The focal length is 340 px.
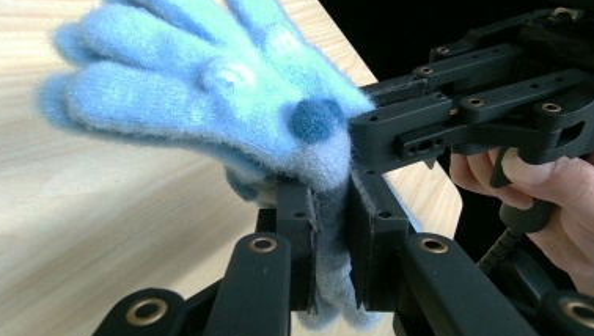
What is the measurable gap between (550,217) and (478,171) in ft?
0.161

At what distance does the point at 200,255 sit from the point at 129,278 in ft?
0.133

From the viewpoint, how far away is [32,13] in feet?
0.670

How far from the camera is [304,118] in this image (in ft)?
0.294

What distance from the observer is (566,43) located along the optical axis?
133mm

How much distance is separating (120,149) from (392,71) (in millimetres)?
521

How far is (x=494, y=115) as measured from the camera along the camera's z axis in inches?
4.57

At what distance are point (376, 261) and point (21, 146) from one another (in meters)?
0.183

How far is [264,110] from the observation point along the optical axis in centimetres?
8.8

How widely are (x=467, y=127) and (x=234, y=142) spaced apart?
0.271 feet

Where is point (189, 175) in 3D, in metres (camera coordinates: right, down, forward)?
(-0.070, 0.005, 0.222)

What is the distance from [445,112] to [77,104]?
4.41 inches

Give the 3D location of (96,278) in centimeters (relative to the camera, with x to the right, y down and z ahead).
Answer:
(-9.6, 5.3, 16.2)

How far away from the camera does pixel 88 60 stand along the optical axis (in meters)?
0.080

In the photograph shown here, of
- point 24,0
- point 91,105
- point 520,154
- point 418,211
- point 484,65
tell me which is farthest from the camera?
point 418,211

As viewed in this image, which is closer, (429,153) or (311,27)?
(429,153)

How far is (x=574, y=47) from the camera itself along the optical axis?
131mm

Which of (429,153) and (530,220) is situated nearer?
(429,153)

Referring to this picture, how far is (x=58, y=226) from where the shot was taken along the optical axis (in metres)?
0.162

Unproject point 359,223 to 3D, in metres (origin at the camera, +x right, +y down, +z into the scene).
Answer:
(0.015, 0.013, 0.082)

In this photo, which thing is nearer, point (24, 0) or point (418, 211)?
point (24, 0)

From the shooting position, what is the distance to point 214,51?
8.8 cm

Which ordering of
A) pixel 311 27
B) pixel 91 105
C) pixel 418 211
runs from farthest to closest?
pixel 311 27 > pixel 418 211 > pixel 91 105
